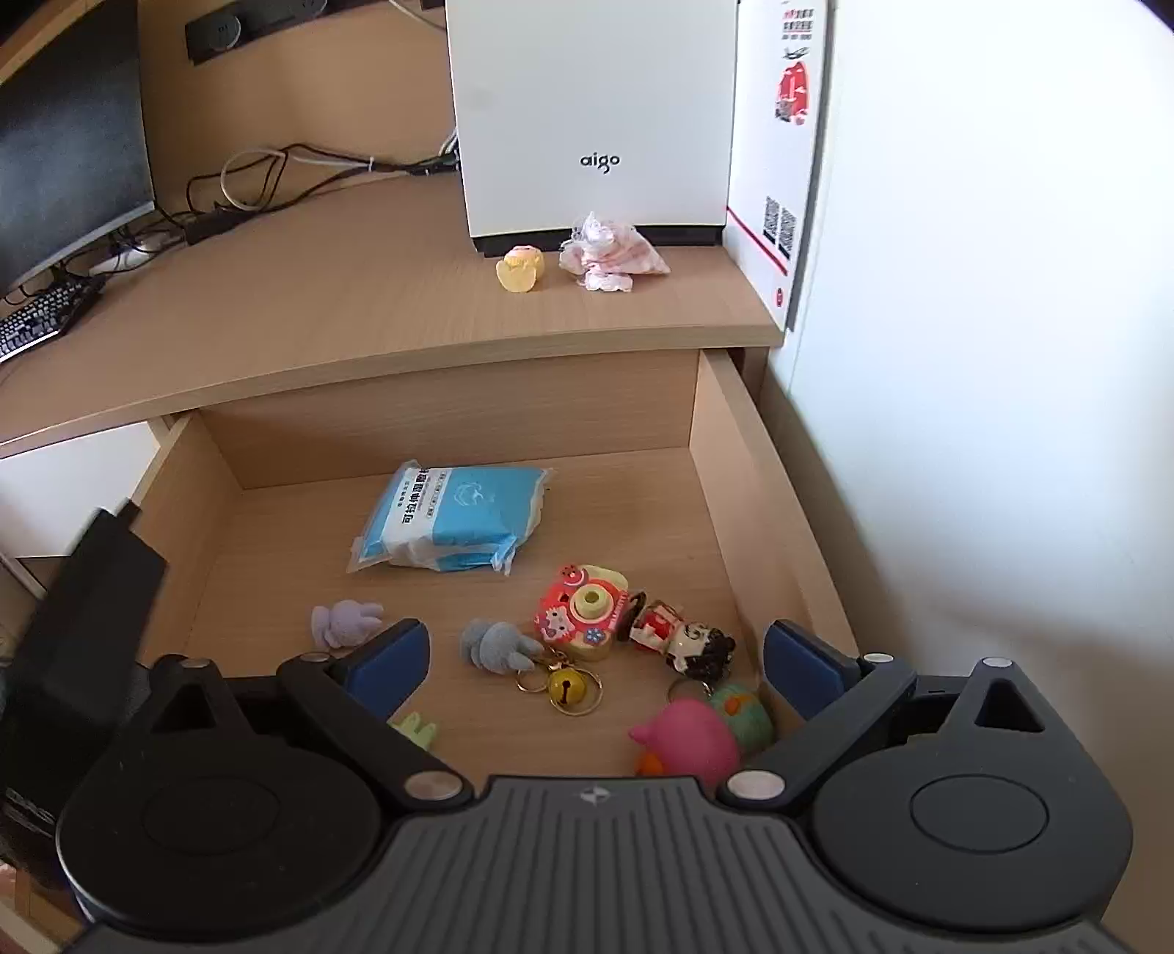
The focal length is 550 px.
1. Depth comparison between the pink toy at pixel (x=690, y=738) and the doll keychain at pixel (x=683, y=639): which is farther?
The doll keychain.
2. Depth comparison between the grey bunny at pixel (x=500, y=646) and the yellow toy at pixel (x=522, y=268): which is farther?
The yellow toy.
3. Depth comparison between the blue tissue pack at pixel (x=456, y=522) and the gold bell at pixel (x=566, y=687): which is farther?
The blue tissue pack.
4. At what distance from the camera does the lilac bunny at pixel (x=342, y=622) appear (cm)? No need to be exact.
About 34 centimeters.
5. Let me know the length of the grey bunny at pixel (x=500, y=646). Measure in cm. No need to be exact.
About 5 centimeters.
6. Need depth of the white box at pixel (x=595, y=118) from the camera. Measure in cm. No need to be exact.
About 36 centimeters.
